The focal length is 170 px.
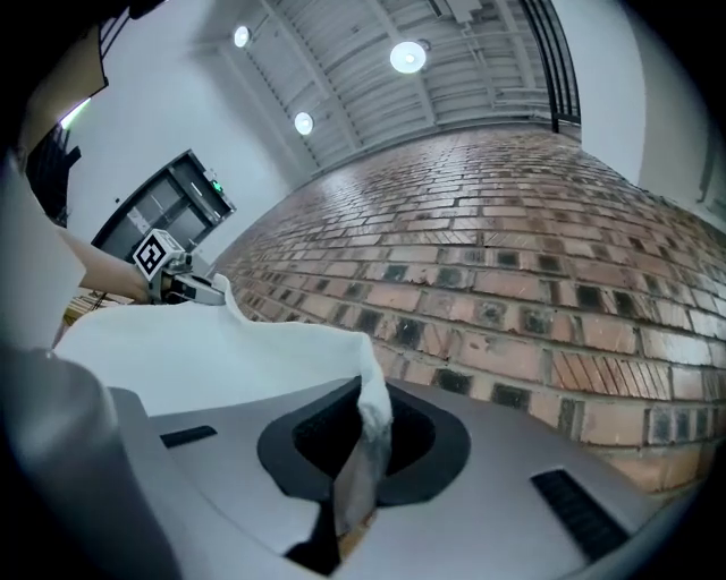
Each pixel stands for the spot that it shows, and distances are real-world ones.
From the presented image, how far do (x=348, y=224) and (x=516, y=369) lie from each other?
0.657m

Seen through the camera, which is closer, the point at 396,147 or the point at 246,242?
the point at 246,242

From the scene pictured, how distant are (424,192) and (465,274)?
1.521 ft

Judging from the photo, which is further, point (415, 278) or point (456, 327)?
point (415, 278)

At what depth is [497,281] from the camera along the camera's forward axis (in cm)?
24.3

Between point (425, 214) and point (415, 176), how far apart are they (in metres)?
0.477

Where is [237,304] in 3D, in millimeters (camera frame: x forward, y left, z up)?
(658, 573, -54)

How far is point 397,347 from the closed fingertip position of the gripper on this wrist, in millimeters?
159

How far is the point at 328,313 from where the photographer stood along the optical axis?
1.202 ft

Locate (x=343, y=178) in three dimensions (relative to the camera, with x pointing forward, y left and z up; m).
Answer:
(1.704, 0.259, 1.277)

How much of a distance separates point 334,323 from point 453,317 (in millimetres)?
221

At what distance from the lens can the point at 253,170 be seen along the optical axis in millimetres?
3477

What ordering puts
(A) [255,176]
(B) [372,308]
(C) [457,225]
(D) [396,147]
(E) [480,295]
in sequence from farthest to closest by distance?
(A) [255,176] > (D) [396,147] > (C) [457,225] > (B) [372,308] > (E) [480,295]

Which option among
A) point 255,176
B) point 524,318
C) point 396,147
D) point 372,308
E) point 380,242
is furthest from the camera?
point 255,176

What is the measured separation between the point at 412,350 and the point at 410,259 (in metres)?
0.204

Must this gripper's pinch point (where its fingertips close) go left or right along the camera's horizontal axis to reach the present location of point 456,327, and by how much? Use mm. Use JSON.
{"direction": "right", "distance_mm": 139}

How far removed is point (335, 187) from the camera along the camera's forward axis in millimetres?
1475

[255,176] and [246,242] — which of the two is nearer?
[246,242]

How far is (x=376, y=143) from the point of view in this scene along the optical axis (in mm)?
3152

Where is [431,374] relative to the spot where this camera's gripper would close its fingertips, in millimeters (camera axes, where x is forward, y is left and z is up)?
(99, -93, -56)

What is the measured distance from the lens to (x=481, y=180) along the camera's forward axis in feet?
1.590

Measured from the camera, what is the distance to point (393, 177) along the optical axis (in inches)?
35.65

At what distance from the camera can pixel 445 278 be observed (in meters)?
0.295

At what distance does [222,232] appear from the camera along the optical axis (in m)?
3.213

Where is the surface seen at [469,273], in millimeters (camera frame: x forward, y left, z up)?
(278, -183, 33)

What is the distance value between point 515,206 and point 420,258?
309 millimetres

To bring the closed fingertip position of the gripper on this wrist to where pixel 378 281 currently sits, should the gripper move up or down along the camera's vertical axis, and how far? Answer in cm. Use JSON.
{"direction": "up", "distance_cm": 7.5}
